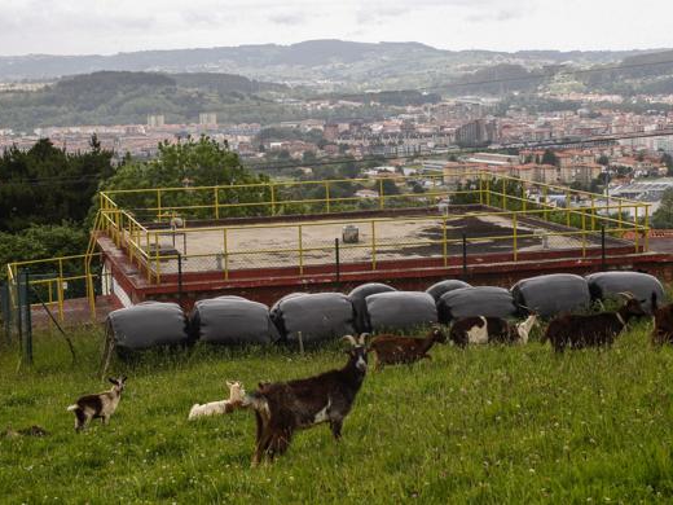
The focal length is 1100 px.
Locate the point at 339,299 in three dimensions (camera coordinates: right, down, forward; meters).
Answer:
(0.05, 0.78, 18.31)

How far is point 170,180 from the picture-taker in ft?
159

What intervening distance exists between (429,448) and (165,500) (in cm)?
220

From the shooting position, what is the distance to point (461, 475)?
8.11 metres

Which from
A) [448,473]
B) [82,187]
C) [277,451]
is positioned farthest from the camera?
[82,187]

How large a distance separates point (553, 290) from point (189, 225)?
16.0m

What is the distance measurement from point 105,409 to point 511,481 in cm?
633

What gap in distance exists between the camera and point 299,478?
8873 mm

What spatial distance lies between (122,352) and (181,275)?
5.14 metres

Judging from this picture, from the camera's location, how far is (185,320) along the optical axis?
17805 millimetres

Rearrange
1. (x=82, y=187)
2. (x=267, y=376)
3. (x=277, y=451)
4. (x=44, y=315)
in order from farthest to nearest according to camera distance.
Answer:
(x=82, y=187) → (x=44, y=315) → (x=267, y=376) → (x=277, y=451)

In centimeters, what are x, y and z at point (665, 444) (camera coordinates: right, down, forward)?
(237, 138, 788)

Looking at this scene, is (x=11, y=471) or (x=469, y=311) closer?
(x=11, y=471)

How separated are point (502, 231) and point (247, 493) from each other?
21453 millimetres

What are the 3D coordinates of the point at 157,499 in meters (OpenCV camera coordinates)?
(-1.47, 2.03, 9.08)

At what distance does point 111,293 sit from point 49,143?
3495 centimetres

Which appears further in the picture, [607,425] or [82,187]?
[82,187]

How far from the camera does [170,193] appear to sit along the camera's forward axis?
155ft

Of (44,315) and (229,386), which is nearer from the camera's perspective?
(229,386)

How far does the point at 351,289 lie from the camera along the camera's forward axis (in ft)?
74.4

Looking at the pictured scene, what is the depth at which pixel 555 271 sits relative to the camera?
24.0 m

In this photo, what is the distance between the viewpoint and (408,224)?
3189 cm

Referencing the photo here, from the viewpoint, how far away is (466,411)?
1025cm
